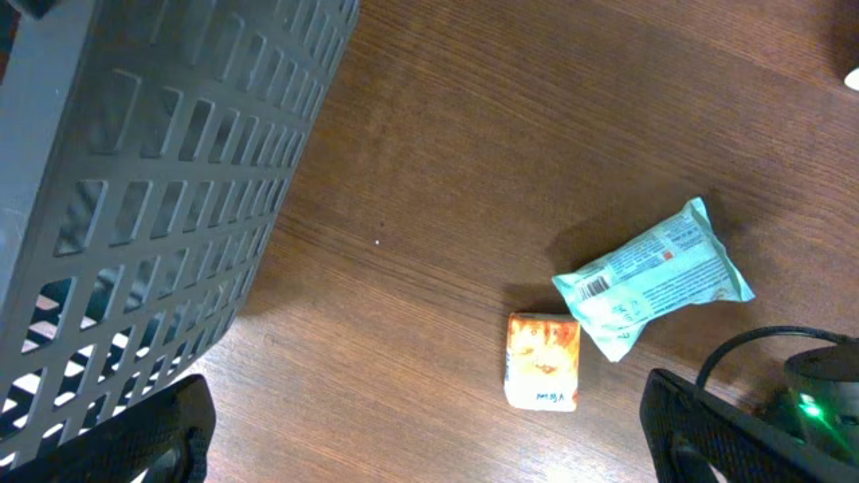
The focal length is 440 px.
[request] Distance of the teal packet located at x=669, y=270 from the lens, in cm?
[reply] 32 cm
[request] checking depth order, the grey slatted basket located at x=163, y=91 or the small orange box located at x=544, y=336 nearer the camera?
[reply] the grey slatted basket
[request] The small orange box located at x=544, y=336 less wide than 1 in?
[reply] nope
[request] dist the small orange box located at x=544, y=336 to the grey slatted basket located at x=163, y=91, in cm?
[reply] 29 cm
